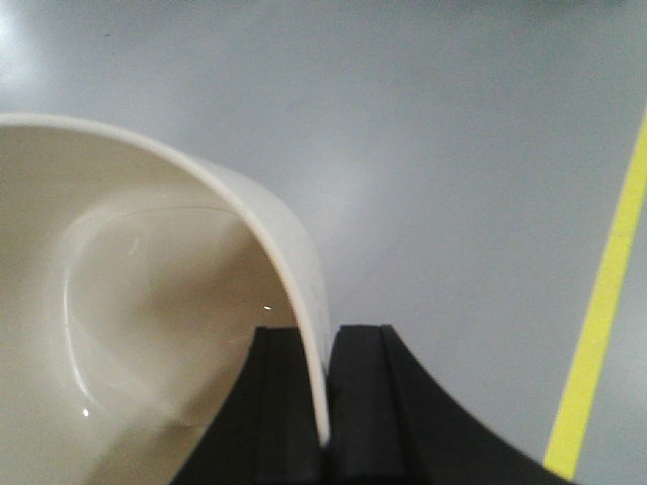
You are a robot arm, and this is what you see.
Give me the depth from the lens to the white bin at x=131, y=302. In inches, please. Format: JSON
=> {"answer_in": 7.0}
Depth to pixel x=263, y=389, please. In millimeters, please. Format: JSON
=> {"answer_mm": 91}
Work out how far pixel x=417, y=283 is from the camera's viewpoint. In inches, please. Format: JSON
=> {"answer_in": 51.2}
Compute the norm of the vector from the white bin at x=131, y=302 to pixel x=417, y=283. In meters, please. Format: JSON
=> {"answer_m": 1.173}
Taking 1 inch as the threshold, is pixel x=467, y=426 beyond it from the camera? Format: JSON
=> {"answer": true}
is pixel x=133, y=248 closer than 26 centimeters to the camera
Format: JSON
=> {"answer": true}
